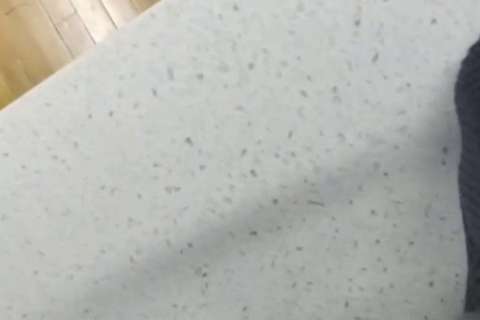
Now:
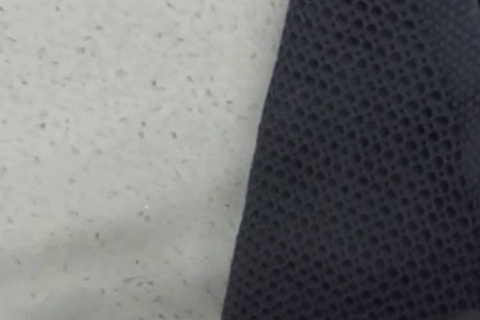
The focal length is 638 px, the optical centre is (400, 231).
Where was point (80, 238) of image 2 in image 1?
out of view
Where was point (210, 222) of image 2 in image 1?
out of view
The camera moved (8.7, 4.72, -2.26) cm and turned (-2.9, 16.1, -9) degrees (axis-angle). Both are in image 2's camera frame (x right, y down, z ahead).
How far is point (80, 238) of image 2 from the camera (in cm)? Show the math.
In image 1: out of view, so can't triangulate
Depth by eye ≈ 27.7 cm
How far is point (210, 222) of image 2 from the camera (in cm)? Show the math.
In image 1: out of view, so can't triangulate
Depth by eye ≈ 27.2 cm
